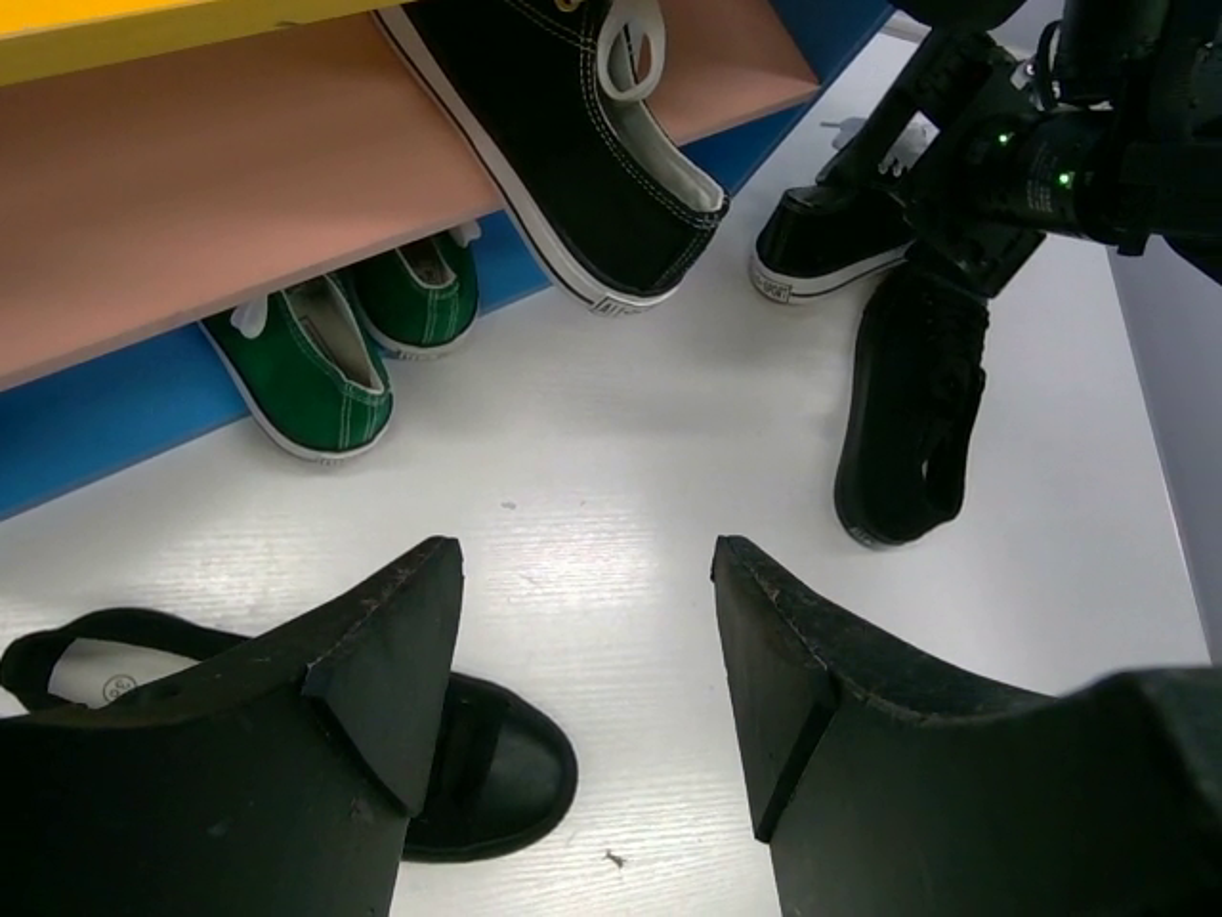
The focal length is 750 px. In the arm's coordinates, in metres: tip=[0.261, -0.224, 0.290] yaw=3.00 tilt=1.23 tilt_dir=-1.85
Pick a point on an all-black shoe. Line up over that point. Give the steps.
All-black shoe: pixel (919, 377)
Going straight down, the gripper lands at: (418, 650)
Gap right in the image ≈ 0.311 m
Gap up in the image ≈ 0.182 m
Image right, in the arm's axes = (cos(yaw), sin(yaw)) = (cos(3.00), sin(3.00)) = (-0.990, 0.141)
Image up, in the arm's axes = (-sin(yaw), cos(yaw)) = (-0.141, -0.990)
Move = gap right × image right + gap up × image up = 0.311 × (-0.990, 0.141) + 0.182 × (-0.141, -0.990) = (-0.334, -0.136) m
Goal = tip + move = (0.261, -0.224) + (-0.334, -0.136) = (-0.073, -0.360) m
Length of the move = √((-0.334)² + (-0.136)²) = 0.361 m
Lined up to begin with (within 0.02 m)? 0.361 ≥ 0.02, so no
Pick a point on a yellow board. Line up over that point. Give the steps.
Yellow board: pixel (48, 37)
Going straight down, the gripper lands at: (418, 650)
Gap right in the image ≈ -0.111 m
Gap up in the image ≈ 0.096 m
Image right, in the arm's axes = (cos(yaw), sin(yaw)) = (cos(3.00), sin(3.00)) = (-0.990, 0.141)
Image up, in the arm's axes = (-sin(yaw), cos(yaw)) = (-0.141, -0.990)
Move = gap right × image right + gap up × image up = -0.111 × (-0.990, 0.141) + 0.096 × (-0.141, -0.990) = (0.096, -0.111) m
Goal = tip + move = (0.261, -0.224) + (0.096, -0.111) = (0.357, -0.335) m
Length of the move = √(0.096² + (-0.111)²) = 0.147 m
Lined up to begin with (within 0.02 m)? 0.147 ≥ 0.02, so no
